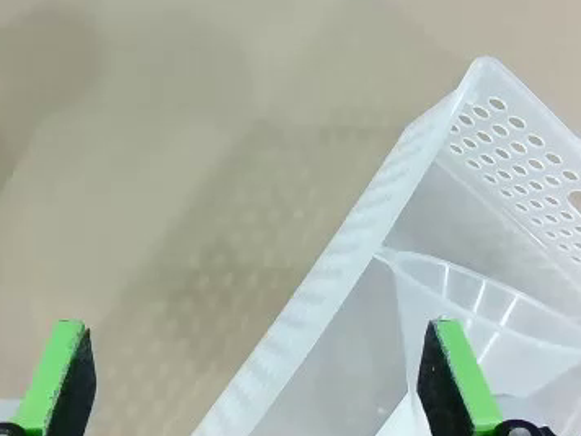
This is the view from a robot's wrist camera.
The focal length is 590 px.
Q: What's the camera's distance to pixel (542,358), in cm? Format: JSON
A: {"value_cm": 30.8}
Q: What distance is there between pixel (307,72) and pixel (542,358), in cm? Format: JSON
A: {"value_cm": 20.3}
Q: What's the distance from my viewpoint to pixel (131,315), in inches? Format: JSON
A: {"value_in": 9.9}
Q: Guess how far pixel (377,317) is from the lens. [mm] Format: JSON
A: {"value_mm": 282}
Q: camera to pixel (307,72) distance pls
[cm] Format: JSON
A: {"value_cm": 27.9}
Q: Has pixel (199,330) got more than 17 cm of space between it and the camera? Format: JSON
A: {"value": true}
